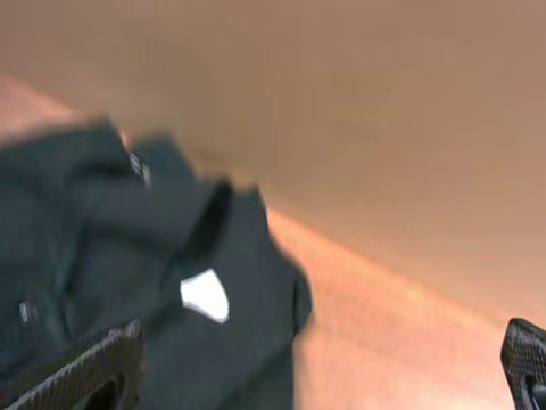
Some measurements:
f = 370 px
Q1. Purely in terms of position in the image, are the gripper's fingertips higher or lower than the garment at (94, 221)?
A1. In the image, the gripper's fingertips appear lower than the garment at (94, 221).

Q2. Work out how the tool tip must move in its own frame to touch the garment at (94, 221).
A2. It's 14.1cm to the left, 3.4cm down and 12.5cm forward.

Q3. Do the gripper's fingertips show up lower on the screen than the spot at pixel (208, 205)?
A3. Yep.

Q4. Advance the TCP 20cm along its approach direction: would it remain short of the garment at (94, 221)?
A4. nope

